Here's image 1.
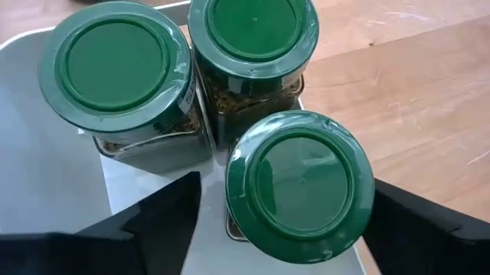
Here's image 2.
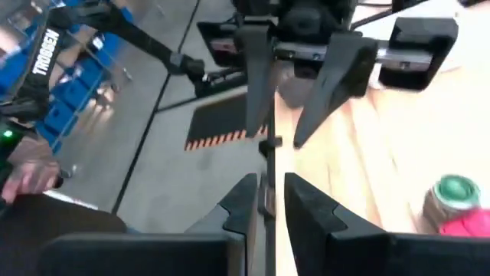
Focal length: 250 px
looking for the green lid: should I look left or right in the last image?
Right.
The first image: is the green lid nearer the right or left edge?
Left.
